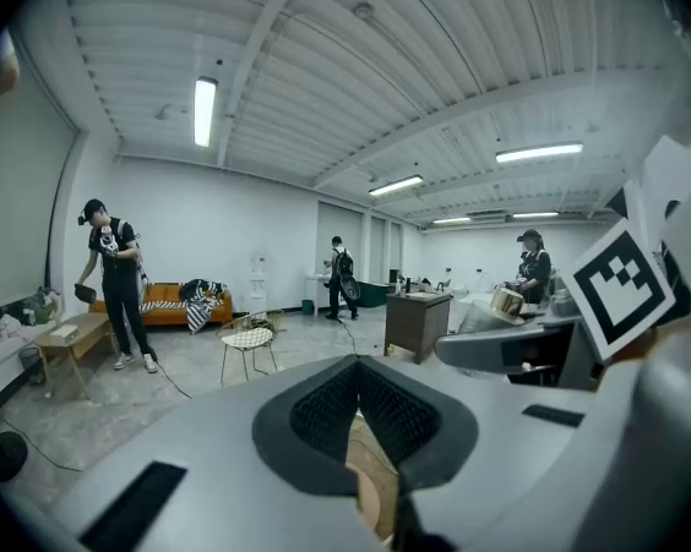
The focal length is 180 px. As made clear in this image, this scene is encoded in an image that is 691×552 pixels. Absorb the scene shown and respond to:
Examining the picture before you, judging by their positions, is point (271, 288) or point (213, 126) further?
point (271, 288)

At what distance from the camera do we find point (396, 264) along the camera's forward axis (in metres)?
5.610

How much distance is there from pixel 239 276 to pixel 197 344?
4.836 ft

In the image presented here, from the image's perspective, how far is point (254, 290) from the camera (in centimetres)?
304.2

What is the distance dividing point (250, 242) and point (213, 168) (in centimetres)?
153.6

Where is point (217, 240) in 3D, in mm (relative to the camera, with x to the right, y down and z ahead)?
(-2219, -594, 2820)

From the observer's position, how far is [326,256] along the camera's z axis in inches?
173.07

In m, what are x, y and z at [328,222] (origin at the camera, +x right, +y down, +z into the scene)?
(-0.409, -1.319, 4.395)

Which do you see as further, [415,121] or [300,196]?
[300,196]

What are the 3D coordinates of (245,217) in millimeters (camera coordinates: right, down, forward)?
(-1847, -1068, 3090)

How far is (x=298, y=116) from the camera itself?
5.956 feet

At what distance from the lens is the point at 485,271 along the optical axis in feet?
14.904

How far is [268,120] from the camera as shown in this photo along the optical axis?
183.5 centimetres

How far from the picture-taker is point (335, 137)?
226.1 centimetres

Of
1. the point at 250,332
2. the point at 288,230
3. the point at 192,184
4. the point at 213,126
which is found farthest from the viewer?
the point at 288,230

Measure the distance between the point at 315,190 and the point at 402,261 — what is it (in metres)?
3.227

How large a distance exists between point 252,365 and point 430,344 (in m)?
1.880

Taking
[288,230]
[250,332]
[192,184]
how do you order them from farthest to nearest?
[288,230] > [192,184] > [250,332]

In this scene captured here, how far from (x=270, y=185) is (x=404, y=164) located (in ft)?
8.544

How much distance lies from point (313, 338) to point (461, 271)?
481.1 cm

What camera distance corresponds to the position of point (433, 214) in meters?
4.908

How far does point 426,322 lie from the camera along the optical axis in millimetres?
1719

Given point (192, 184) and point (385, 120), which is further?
point (192, 184)
